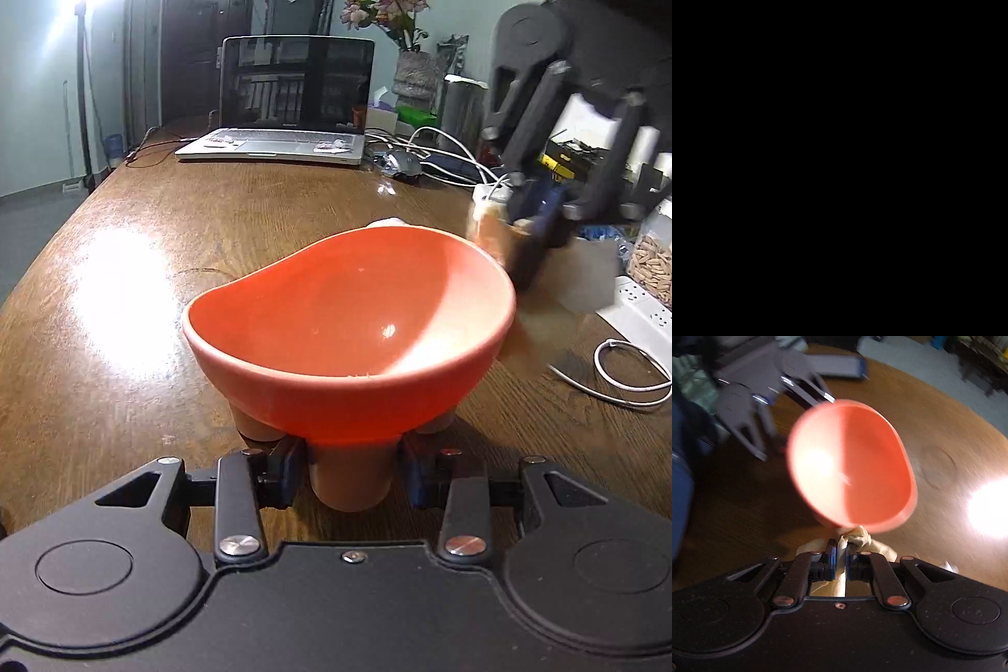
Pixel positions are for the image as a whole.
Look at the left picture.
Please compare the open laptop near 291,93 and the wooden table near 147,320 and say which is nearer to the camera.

wooden table

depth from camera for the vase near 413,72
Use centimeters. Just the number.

83.3

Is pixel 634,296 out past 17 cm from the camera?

Yes

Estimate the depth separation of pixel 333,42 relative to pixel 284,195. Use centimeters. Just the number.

15.8

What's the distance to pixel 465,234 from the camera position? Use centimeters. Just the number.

39.3

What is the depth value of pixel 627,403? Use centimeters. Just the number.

21.1

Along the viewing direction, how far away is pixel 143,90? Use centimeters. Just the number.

294.5

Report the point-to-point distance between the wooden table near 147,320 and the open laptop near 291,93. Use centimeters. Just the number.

63.3

